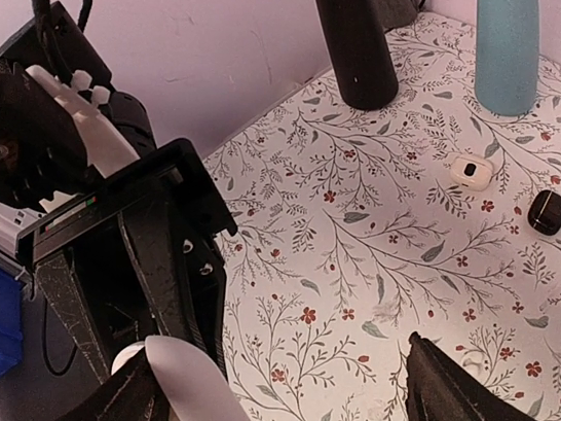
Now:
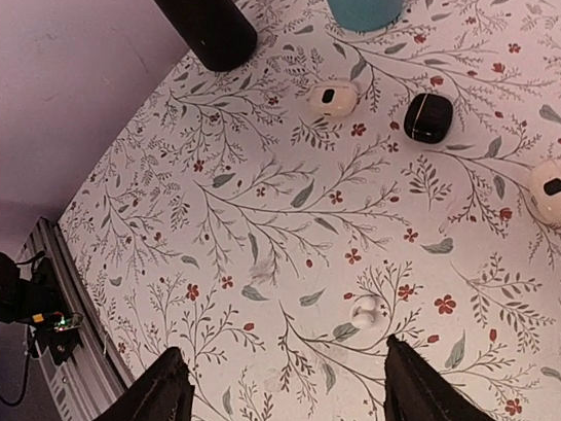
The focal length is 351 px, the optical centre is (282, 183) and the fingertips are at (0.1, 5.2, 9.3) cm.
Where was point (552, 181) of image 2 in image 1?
out of view
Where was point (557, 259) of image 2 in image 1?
out of view
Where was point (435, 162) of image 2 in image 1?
[545, 250]
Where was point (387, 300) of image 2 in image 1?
[491, 357]
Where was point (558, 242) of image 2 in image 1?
out of view
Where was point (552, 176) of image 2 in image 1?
out of view
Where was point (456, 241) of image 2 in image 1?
[551, 320]
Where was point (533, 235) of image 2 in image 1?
out of view
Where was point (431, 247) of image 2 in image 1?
[531, 320]
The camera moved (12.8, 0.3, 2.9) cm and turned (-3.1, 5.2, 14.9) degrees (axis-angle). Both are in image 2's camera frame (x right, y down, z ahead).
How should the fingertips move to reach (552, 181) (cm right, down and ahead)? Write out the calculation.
In image 1: out of view, so can't triangulate
Estimated depth: about 22.8 cm
Right of the camera: about 22.1 cm
Down from the camera: about -0.1 cm
From the fingertips = (right, down, depth) - fingertips = (22.1, -0.1, 22.8) - (0.1, 5.2, 9.3) = (22.0, -5.3, 13.5) cm
Between the fingers? no
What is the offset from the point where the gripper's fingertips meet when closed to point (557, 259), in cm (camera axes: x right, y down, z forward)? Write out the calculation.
In image 1: out of view, so can't triangulate
Estimated depth: about 22.0 cm
Right of the camera: about 22.4 cm
Down from the camera: about 6.2 cm
From the fingertips = (right, down, depth) - fingertips = (22.4, 6.2, 22.0) - (0.1, 5.2, 9.3) = (22.3, 1.0, 12.7) cm
Between the fingers? no
